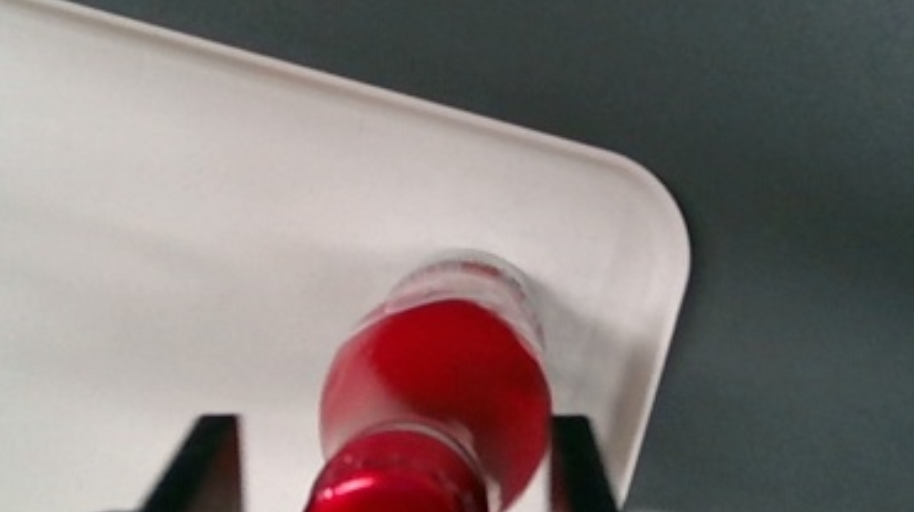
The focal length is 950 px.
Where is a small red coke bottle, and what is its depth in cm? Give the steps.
Pixel: (437, 392)
Opposite edges: (320, 397), (519, 496)
Span in the image = √((519 - 320)² + (496 - 397)²) = 222 px
Real span ≈ 4.3 cm
Depth = focal length × real span / span in the image = 950 × 4.3 / 222 = 18.4 cm
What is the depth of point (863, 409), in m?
0.311
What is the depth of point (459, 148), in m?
0.320
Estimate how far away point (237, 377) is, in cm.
32.3
